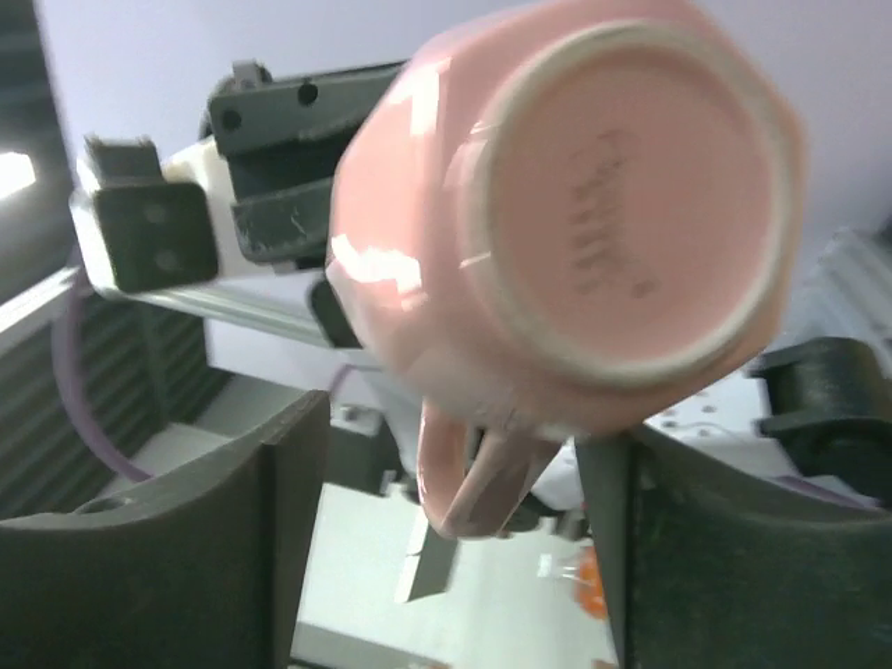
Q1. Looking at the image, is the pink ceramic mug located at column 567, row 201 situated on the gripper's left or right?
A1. right

